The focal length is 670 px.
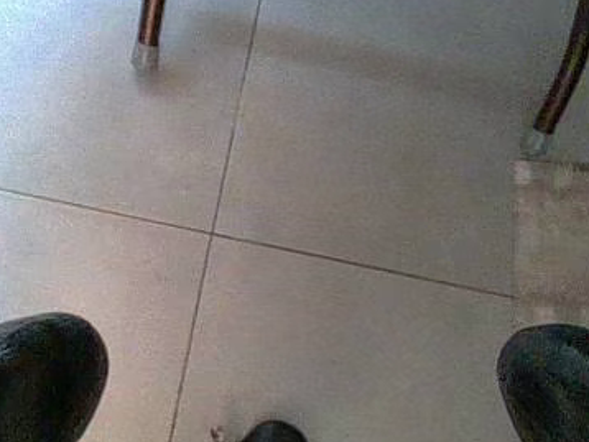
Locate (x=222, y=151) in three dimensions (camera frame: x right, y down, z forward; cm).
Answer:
(-7.3, -6.8, 67.6)

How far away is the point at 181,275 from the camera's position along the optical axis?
0.648 metres

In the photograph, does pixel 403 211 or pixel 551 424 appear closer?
pixel 551 424

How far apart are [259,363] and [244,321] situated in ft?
0.146

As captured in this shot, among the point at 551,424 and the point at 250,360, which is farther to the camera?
the point at 250,360

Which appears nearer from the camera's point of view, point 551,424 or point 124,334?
point 551,424

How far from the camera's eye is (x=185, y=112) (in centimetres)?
67.7

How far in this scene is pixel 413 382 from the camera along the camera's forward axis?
670 mm

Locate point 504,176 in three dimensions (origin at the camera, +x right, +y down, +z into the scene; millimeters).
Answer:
(219, -45, 725)

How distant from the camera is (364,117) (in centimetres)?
70.8

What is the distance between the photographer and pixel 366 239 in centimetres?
68.7

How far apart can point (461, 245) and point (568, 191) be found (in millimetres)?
134

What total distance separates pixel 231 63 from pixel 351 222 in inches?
8.04

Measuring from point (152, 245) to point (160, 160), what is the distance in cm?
8.6

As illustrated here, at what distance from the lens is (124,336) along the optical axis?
628 millimetres

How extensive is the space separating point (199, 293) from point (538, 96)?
0.419m

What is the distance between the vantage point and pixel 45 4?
67.5 cm

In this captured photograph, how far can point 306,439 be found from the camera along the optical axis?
0.639 metres

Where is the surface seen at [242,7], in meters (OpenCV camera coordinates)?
(-0.055, -0.220, 0.706)

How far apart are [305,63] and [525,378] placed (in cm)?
63.7

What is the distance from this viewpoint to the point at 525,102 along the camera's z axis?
0.742m
